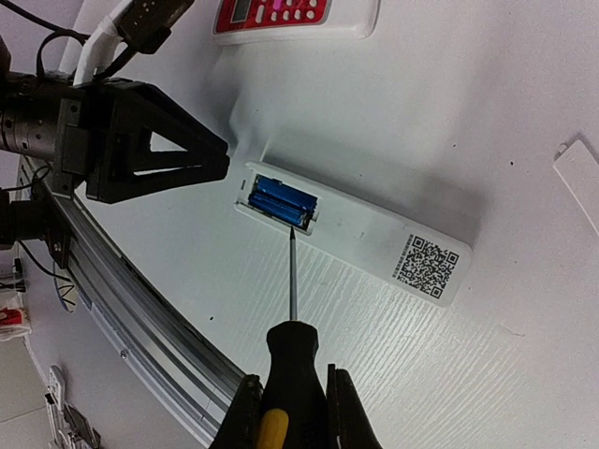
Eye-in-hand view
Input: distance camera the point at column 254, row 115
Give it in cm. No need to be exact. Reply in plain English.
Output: The point at column 254, row 115 sits 23cm from the camera.
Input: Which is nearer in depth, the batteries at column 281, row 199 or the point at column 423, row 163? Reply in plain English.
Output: Checking the batteries at column 281, row 199 against the point at column 423, row 163, the one with less depth is the point at column 423, row 163.
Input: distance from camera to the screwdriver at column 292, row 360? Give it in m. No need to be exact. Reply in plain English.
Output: The depth of the screwdriver at column 292, row 360 is 0.09m.
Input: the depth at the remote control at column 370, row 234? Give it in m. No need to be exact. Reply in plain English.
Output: The distance from the camera to the remote control at column 370, row 234 is 0.17m.
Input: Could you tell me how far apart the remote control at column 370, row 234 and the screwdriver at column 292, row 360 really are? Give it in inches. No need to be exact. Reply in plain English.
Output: The straight-line distance between the remote control at column 370, row 234 and the screwdriver at column 292, row 360 is 4in.
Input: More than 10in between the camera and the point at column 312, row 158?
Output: no
